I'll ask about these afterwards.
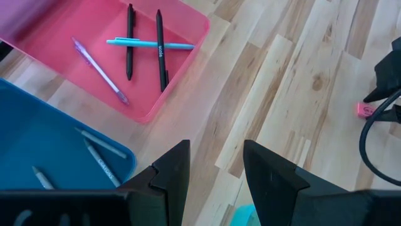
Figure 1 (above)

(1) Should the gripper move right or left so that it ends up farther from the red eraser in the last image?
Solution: Left
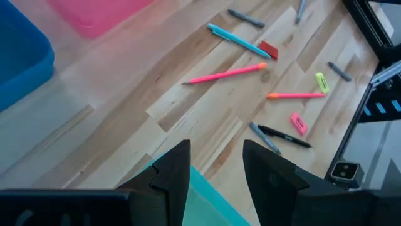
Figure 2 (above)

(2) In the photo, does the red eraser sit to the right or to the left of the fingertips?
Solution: Right
